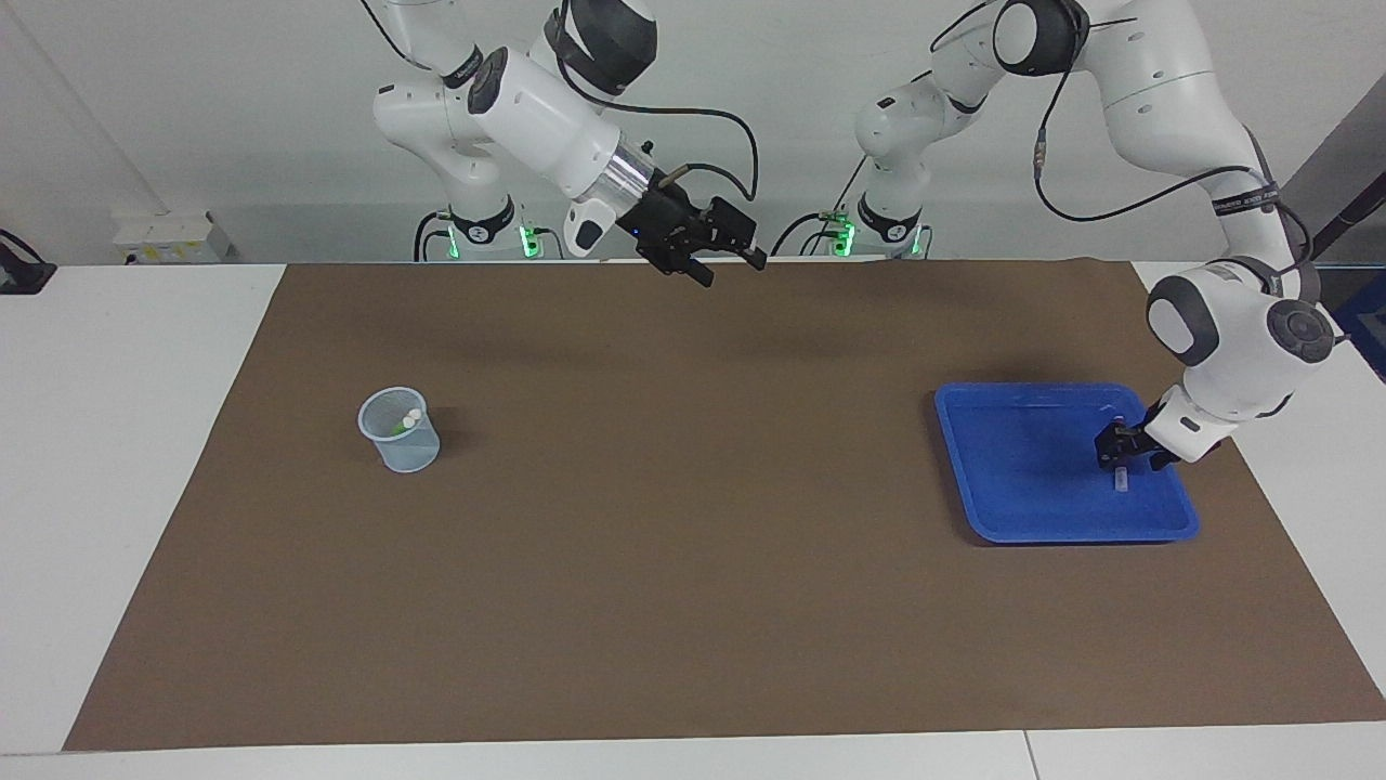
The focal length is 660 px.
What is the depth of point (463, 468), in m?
0.988
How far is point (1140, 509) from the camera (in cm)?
96.5
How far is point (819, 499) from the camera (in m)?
0.966
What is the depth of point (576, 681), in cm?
81.9
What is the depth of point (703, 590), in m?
0.885
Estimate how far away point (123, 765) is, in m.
0.756
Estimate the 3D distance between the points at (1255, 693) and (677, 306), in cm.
96.2
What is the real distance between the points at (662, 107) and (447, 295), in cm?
80.6
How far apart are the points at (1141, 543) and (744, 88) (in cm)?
129.4
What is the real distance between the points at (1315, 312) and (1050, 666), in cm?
49.2
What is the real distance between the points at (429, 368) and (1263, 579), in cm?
126.3
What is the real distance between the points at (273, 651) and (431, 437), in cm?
33.0
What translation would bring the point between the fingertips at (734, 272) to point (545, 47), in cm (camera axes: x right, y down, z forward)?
-19.6, -19.4, -15.3
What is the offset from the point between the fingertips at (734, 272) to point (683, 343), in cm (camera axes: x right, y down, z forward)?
-6.6, 6.4, 32.9
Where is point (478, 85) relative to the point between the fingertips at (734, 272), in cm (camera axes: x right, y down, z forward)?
-24.8, -13.8, -19.4
